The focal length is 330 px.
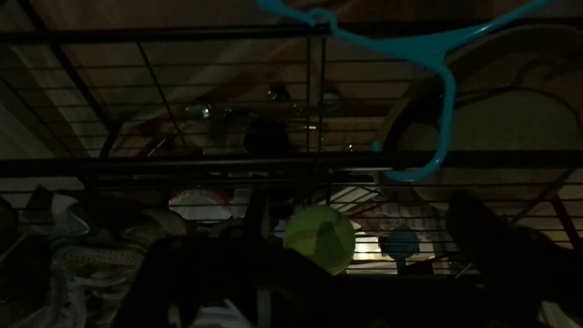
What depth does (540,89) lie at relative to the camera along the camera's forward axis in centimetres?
38.0

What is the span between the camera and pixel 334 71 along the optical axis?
55.4 cm

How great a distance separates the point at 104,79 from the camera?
22.56 inches

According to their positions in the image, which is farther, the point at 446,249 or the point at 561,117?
the point at 446,249

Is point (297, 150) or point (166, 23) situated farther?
point (297, 150)

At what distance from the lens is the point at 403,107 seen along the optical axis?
1.193ft

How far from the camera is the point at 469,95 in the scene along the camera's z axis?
1.284 ft

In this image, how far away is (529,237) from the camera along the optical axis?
11.6 centimetres

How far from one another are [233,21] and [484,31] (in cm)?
34.8

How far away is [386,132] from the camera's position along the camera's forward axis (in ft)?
1.240

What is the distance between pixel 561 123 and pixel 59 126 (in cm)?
83.9

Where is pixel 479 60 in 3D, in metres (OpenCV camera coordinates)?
(0.202, -0.113, 0.362)

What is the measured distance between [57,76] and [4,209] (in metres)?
0.373

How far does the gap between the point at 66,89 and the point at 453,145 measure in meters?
0.616

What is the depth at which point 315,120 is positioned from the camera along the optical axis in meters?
0.643

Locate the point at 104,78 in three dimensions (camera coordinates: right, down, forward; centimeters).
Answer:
(-32.2, -14.9, 57.1)

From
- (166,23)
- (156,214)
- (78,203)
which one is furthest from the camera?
(166,23)
